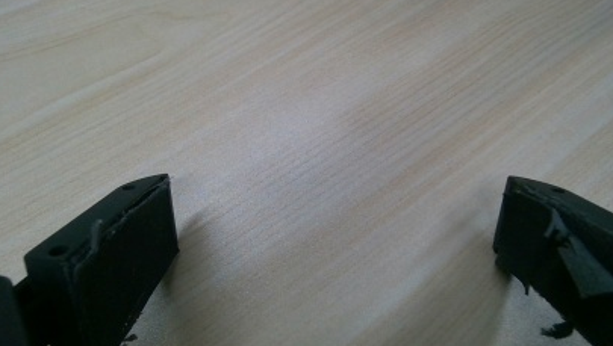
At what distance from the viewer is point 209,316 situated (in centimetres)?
9.5

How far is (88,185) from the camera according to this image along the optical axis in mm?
111

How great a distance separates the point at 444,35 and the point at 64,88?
15.8 cm

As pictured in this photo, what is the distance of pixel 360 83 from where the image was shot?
5.14 inches

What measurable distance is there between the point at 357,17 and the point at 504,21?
0.065 m

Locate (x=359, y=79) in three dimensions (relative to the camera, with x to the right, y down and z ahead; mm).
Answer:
(21, -38, 132)

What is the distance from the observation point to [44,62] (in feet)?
0.439

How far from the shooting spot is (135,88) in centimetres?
12.9

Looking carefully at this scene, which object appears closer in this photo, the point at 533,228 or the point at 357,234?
the point at 533,228

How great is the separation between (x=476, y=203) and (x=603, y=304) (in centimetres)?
5.1

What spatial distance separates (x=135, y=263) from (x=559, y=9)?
0.195 meters

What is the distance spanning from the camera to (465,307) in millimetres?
97

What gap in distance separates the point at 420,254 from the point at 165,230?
0.245 feet

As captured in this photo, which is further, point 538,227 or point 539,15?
point 539,15

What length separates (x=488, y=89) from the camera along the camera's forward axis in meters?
0.129

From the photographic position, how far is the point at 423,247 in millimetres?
104

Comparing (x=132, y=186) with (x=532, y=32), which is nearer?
(x=132, y=186)

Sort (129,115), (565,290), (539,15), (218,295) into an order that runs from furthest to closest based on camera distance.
(539,15), (129,115), (218,295), (565,290)

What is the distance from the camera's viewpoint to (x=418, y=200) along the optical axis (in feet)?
0.362

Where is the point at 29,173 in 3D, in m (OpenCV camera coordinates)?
(-0.096, 0.000, 0.113)

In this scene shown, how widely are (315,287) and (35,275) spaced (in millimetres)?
68

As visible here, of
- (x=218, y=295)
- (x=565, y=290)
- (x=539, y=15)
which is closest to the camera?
(x=565, y=290)

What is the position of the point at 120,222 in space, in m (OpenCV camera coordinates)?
(-0.037, 0.010, 0.065)
